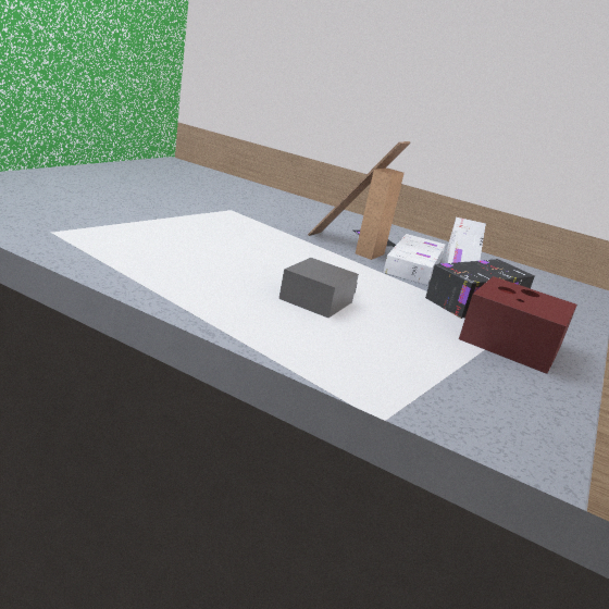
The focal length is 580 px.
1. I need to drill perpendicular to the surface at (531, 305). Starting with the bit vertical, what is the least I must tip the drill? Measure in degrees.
0
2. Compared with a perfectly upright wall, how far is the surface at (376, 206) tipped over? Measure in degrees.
0
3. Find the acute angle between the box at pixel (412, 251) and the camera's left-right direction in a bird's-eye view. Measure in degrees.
70
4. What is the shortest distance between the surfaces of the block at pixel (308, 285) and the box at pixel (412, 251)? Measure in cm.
15.5
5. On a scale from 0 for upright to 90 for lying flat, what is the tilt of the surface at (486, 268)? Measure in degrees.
90
